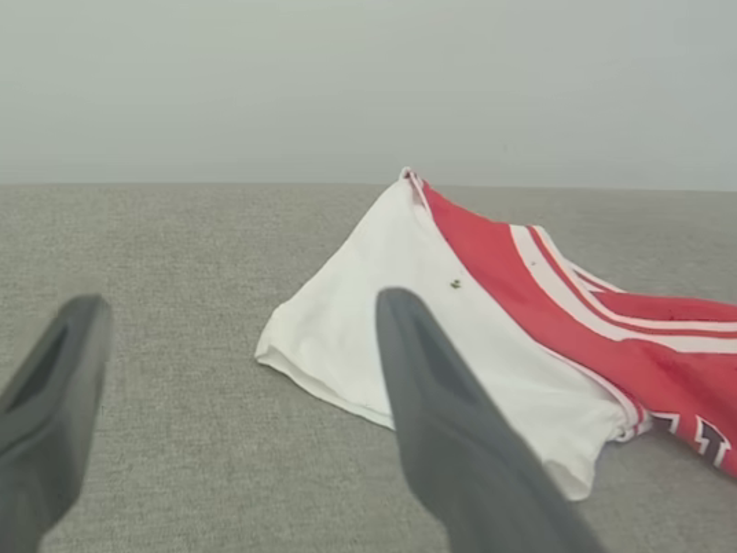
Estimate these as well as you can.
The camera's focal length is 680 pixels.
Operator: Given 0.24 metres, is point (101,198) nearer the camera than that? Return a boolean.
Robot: false
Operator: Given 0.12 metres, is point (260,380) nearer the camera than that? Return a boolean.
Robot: false
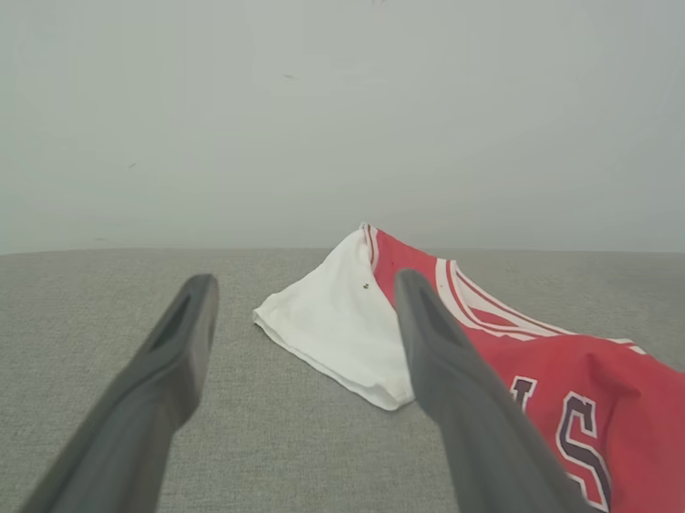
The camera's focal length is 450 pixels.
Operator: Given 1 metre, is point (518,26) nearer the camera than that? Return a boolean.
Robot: true
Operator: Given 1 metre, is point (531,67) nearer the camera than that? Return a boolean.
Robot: true
